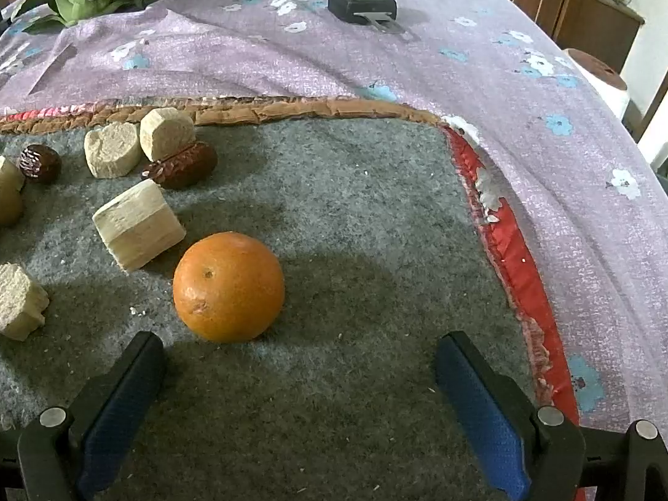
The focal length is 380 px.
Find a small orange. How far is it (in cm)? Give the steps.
Pixel: (228, 284)
Endpoints: (173, 287), (284, 287)
Size in the image = 284 − 173 = 111 px
Physical size ≈ 3.2 cm
Depth = focal length × physical size ÷ size in the image = 380 × 3.2 ÷ 111 = 11.0 cm
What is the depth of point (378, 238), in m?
0.136
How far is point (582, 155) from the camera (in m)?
0.179
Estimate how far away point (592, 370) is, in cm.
10.2
